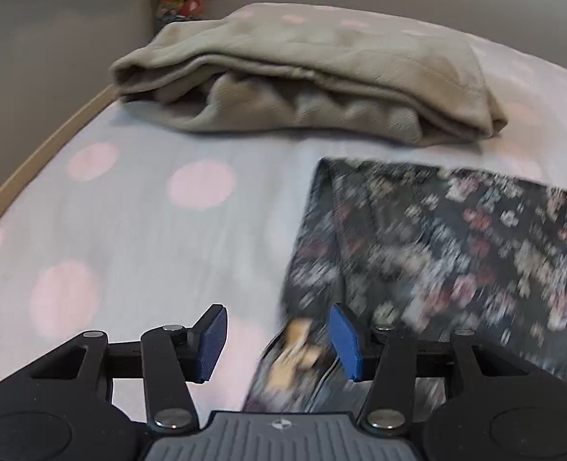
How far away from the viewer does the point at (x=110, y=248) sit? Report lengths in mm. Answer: 299mm
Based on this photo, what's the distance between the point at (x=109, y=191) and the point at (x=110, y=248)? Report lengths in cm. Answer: 8.2cm
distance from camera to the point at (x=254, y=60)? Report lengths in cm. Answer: 37.3cm
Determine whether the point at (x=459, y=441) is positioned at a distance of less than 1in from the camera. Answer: nope
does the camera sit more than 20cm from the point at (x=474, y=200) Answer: yep
